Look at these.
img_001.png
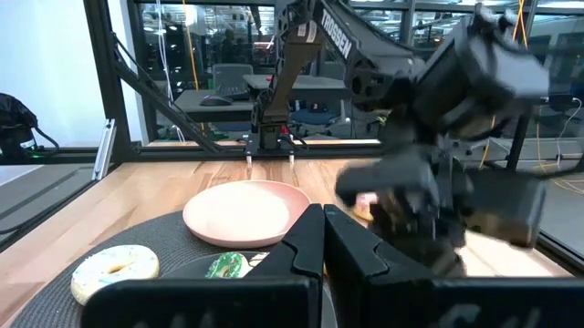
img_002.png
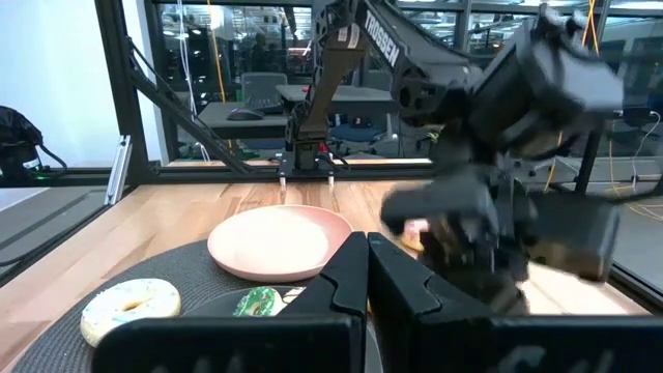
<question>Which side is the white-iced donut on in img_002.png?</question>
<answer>left</answer>
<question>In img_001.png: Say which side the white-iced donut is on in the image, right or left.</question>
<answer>left</answer>
